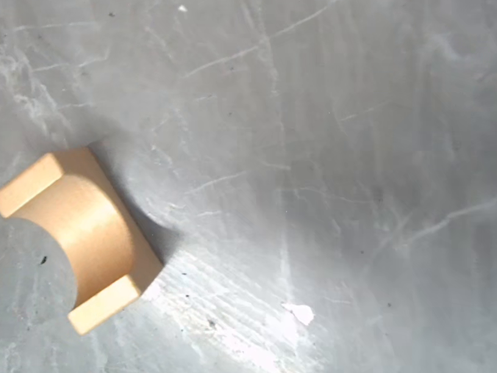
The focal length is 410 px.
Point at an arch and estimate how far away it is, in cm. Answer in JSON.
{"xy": [83, 231], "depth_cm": 16.7}
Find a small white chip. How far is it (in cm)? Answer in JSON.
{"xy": [297, 314], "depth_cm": 17.6}
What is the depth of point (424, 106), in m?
0.162
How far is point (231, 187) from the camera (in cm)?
17.2
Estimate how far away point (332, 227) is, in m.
0.170
